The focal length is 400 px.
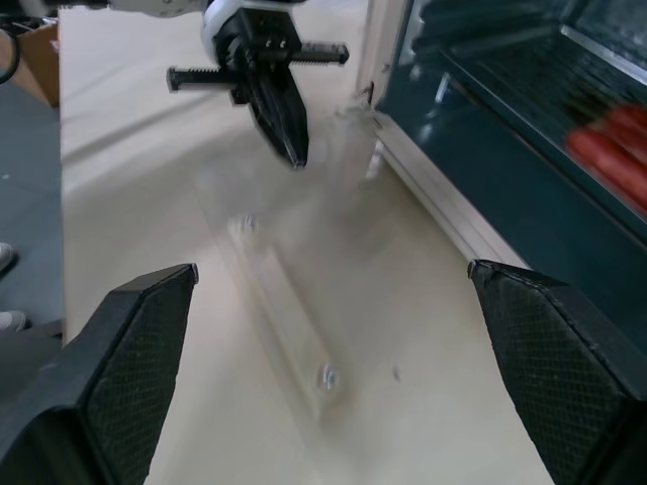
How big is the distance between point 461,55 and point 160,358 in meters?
0.308

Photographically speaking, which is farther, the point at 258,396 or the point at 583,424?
the point at 258,396

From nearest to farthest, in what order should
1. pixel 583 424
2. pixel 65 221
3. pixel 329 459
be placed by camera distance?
pixel 583 424
pixel 329 459
pixel 65 221

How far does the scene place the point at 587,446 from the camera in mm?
62

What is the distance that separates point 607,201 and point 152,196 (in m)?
0.297

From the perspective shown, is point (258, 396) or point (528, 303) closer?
point (528, 303)

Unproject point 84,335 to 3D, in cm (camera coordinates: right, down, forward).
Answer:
(-3.8, 1.5, 6.5)

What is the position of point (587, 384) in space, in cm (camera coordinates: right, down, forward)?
(4.2, 2.2, 6.2)

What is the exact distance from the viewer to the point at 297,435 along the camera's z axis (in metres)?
0.208

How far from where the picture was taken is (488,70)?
0.952ft

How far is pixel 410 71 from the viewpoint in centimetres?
29.5

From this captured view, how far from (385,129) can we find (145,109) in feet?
0.704

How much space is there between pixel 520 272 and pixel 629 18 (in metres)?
0.368

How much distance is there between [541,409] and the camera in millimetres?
73

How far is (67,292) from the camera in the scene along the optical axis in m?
0.244

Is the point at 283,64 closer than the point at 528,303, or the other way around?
the point at 528,303

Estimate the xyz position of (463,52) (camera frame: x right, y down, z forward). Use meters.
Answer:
(0.110, -0.144, 0.300)

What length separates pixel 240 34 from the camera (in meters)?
0.239

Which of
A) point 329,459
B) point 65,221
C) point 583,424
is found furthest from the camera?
point 65,221

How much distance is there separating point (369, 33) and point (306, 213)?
0.433 ft

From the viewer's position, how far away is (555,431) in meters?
0.069

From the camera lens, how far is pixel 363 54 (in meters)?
0.284

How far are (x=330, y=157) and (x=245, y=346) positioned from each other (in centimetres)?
17.4
